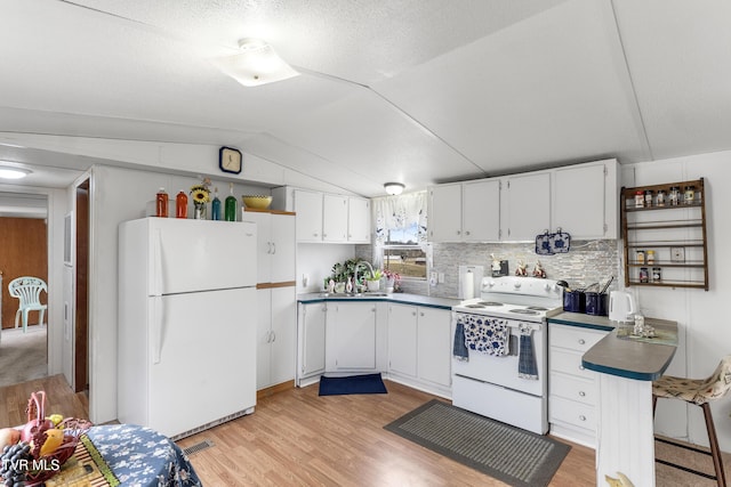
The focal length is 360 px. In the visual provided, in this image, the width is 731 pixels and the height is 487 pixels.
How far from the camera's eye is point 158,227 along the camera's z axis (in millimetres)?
2697

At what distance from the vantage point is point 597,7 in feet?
4.80

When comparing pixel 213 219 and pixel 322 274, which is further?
pixel 322 274

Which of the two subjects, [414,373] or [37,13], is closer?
[37,13]

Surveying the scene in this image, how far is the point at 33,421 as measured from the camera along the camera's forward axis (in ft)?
3.98

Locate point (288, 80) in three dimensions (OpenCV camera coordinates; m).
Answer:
(-0.44, -0.94, 2.06)

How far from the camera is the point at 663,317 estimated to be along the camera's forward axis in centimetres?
283

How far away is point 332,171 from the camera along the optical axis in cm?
393

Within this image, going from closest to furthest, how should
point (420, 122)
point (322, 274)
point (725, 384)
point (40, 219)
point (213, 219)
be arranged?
point (725, 384) < point (420, 122) < point (213, 219) < point (322, 274) < point (40, 219)

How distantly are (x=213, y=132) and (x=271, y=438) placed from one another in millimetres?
2544

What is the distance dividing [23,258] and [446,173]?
806 cm

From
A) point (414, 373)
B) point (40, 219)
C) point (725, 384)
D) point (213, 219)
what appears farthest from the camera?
point (40, 219)

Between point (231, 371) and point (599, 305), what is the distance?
10.4ft

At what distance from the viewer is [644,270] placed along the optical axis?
9.46ft

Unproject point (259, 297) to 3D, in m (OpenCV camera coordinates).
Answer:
(-1.07, 0.55, 3.63)

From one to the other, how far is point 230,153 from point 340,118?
54.8 inches

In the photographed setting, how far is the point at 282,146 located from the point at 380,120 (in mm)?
1187

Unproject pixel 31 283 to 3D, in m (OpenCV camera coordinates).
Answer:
(-6.03, 0.72, 6.45)

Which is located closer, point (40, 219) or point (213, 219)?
point (213, 219)

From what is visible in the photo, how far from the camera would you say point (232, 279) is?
3.13 metres

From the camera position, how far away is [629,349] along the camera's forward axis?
6.45 ft

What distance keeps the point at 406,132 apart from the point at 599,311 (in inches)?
85.5

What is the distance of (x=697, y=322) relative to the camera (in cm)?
268
